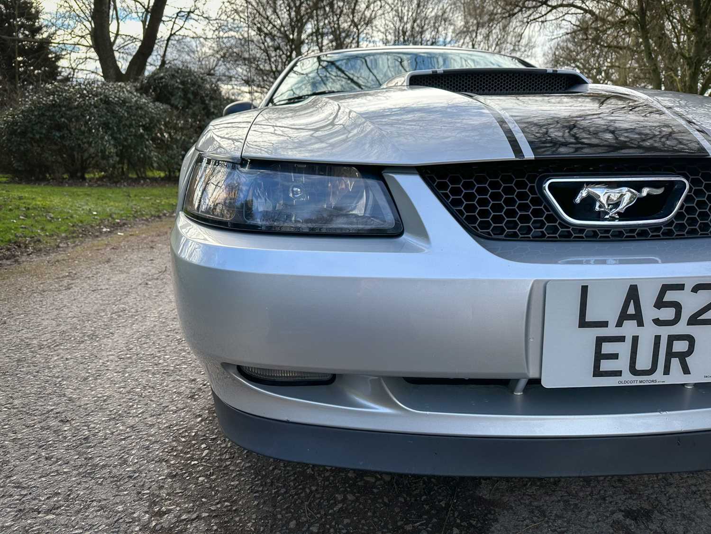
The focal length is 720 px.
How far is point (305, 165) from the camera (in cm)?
150.9
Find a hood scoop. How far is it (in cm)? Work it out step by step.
Pixel: (497, 80)
Endpoints: (390, 80), (589, 82)
Size in the image = √((589 - 390)² + (82 - 80)²) = 199 px
Physical size ≈ 61.6 cm
Distance from the camera = focal length × physical size / size in the image = 720 × 61.6 / 199 = 222.9 cm
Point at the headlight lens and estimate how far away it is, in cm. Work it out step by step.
Pixel: (290, 198)
Endpoints: (187, 189), (395, 209)
Size in the image = √((395 - 187)² + (209 - 189)²) = 209 px
Physical size ≈ 43.4 cm
Distance from the camera = focal length × physical size / size in the image = 720 × 43.4 / 209 = 149.5 cm
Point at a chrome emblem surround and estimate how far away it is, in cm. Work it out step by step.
Pixel: (614, 199)
Endpoints: (549, 200), (685, 196)
Size in the image = √((685 - 549)² + (200 - 196)²) = 136 px
Physical size ≈ 27.5 cm
Distance from the camera = focal length × physical size / size in the image = 720 × 27.5 / 136 = 145.6 cm
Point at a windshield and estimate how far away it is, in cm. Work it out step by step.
Pixel: (376, 70)
Endpoints: (280, 85), (523, 63)
Size in the image = √((523 - 280)² + (85 - 63)²) = 244 px
Physical size ≈ 97.6 cm
Distance from the camera = focal length × physical size / size in the image = 720 × 97.6 / 244 = 288.0 cm
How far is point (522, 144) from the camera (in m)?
1.46
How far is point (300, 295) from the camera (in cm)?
136.2
